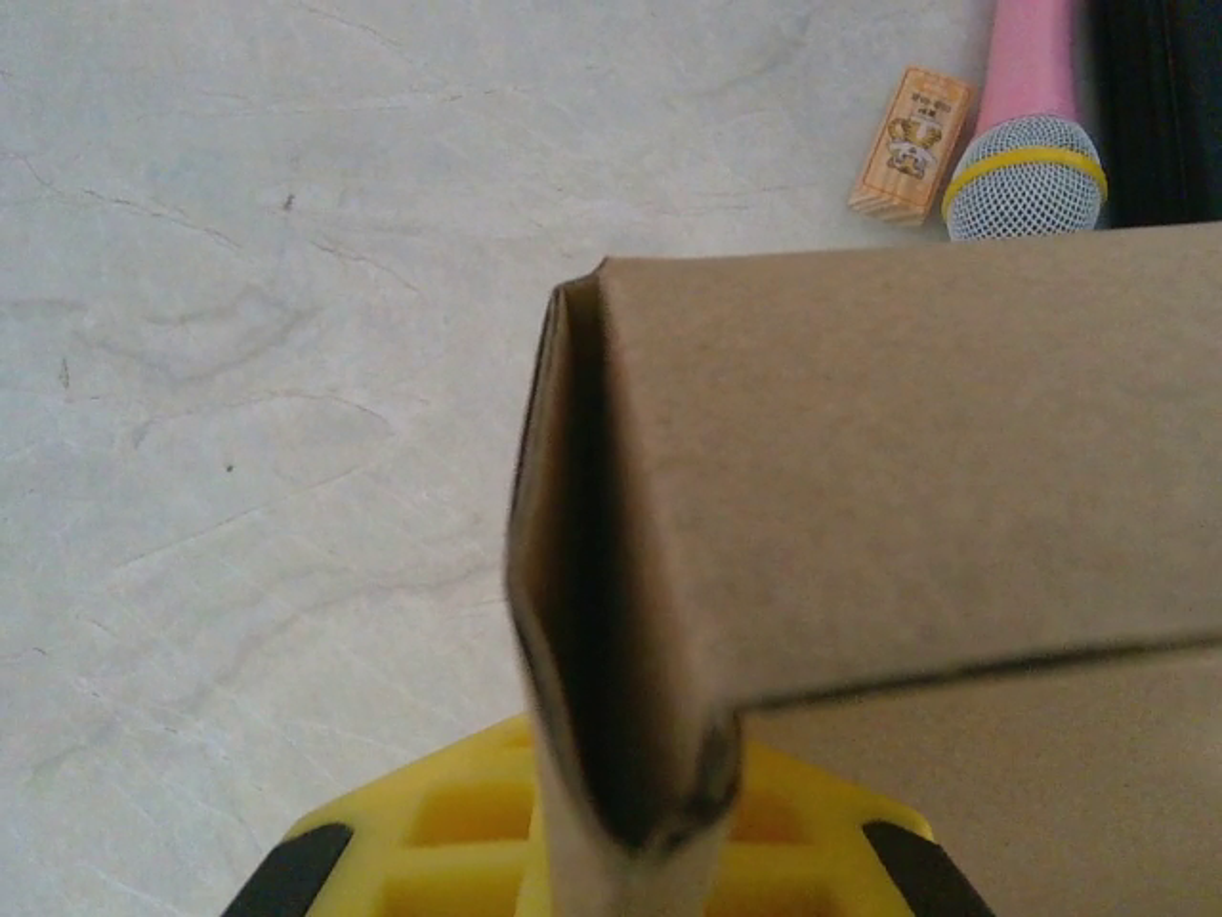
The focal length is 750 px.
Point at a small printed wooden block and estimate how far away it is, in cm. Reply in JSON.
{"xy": [911, 142], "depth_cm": 29.2}
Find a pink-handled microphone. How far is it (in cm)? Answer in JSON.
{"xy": [1026, 174], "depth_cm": 25.1}
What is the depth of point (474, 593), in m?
0.281
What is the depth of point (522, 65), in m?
0.320
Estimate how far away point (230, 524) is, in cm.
28.8
